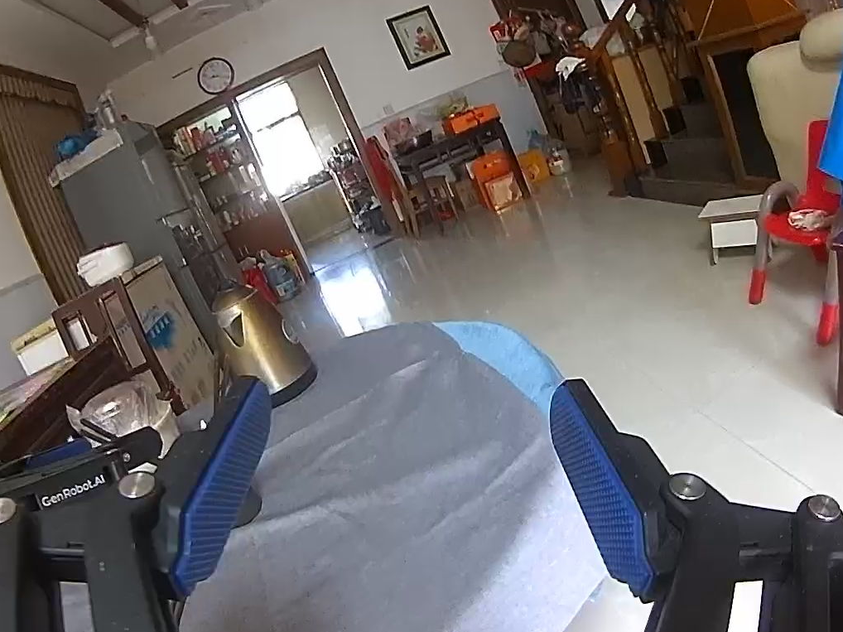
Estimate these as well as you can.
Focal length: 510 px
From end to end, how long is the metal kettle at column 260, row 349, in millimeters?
My estimate is 227 mm.
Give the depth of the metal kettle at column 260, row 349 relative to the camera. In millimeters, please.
The camera is 857 mm from the metal kettle at column 260, row 349.
